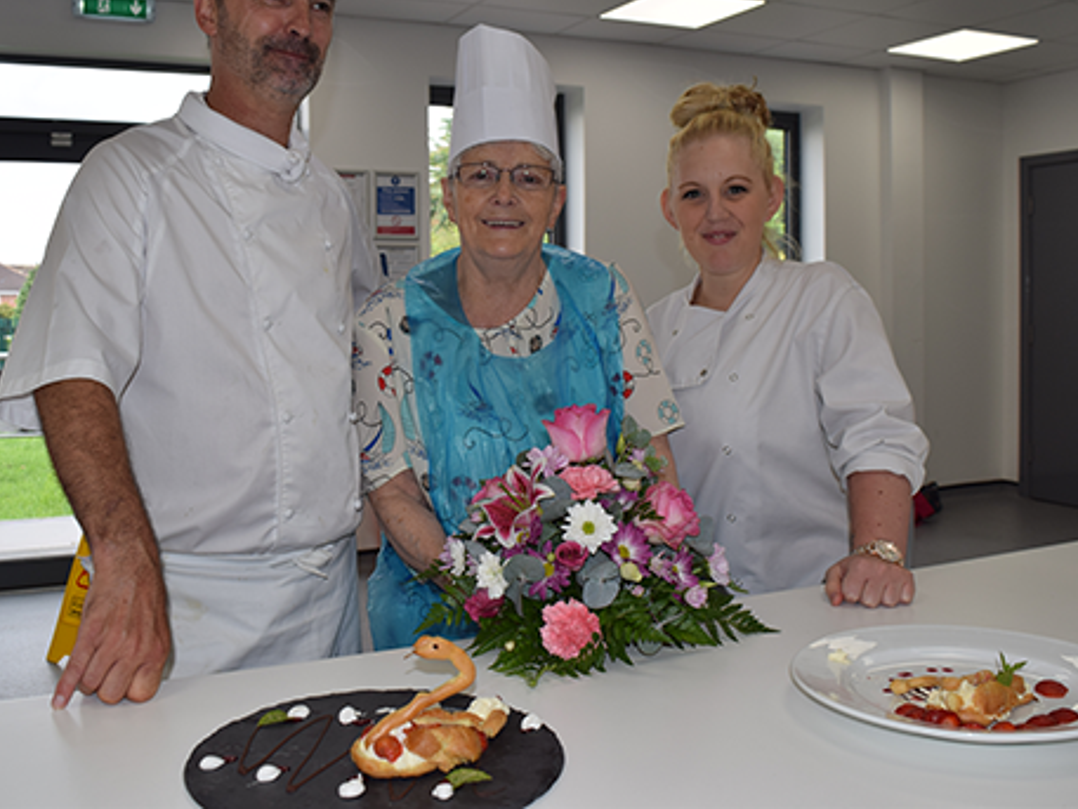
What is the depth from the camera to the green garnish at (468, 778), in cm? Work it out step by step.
Edges: (447, 781), (486, 772)
Actual size across the view ≈ 3.4 cm
Apparent size = √((486 − 447)² + (781 − 772)²) = 40 px
Focal length ≈ 1010 px
Distance from the camera = focal length × actual size ÷ apparent size = 1010 × 3.4 ÷ 40 = 85.8 cm
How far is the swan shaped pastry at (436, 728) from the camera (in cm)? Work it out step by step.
Edges: (454, 643), (371, 777)
Actual size across the view ≈ 14.0 cm
Apparent size = √((454 − 371)² + (777 − 643)²) = 158 px
Distance from the camera = focal length × actual size ÷ apparent size = 1010 × 14.0 ÷ 158 = 89.5 cm
